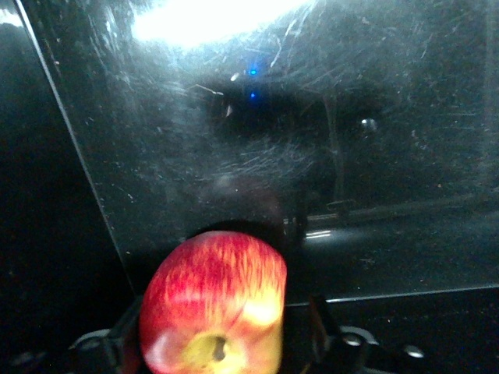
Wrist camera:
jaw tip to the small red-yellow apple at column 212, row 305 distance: 0.045 metres
